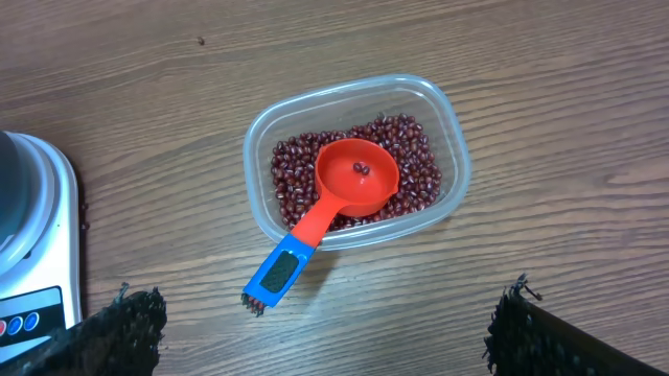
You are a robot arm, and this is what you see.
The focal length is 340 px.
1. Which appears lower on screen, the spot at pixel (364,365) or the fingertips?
The spot at pixel (364,365)
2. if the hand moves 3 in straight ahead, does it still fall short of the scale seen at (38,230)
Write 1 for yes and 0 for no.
1
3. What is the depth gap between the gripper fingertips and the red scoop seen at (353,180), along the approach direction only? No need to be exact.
19 cm
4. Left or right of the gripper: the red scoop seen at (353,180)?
Right
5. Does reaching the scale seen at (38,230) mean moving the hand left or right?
Left
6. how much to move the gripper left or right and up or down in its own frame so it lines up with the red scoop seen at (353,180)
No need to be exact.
Right: 2 cm / down: 4 cm
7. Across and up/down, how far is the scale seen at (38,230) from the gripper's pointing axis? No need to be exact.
Left: 26 cm / down: 8 cm
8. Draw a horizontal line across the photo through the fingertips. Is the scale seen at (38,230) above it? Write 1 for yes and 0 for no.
1
